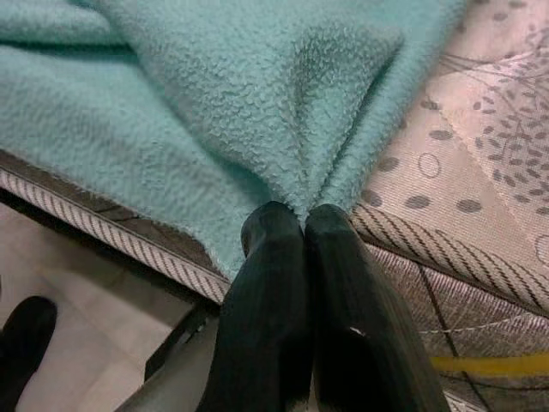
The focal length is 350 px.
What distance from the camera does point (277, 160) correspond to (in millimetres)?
91

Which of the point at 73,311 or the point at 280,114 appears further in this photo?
the point at 73,311

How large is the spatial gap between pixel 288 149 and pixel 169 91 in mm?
38

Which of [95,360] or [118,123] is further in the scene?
[95,360]

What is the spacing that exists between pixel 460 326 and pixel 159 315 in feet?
1.626

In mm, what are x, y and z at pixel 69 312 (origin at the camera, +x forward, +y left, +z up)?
(537, 315, -165)

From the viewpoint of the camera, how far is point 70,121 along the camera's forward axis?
107mm

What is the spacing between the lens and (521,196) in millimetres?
111

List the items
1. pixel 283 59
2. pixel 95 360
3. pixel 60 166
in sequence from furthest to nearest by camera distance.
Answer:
pixel 95 360 > pixel 60 166 > pixel 283 59

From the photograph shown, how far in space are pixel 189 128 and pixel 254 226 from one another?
3.7 cm

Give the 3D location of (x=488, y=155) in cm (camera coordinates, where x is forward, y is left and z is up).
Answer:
(11.8, -7.1, 1.6)

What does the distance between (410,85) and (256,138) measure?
2.69 inches

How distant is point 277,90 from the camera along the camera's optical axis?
8.8 cm

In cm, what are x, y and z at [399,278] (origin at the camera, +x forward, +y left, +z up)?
(10.4, -3.7, -2.2)

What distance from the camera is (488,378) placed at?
0.108 meters

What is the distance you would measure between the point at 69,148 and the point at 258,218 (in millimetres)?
67

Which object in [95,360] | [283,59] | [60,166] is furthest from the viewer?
[95,360]

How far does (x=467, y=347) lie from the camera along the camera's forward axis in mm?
104

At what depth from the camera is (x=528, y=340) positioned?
0.311ft

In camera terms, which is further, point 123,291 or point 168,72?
point 123,291

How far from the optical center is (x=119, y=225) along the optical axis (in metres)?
0.146

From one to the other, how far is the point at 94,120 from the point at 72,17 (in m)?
0.037

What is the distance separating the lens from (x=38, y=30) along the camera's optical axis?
0.115 m
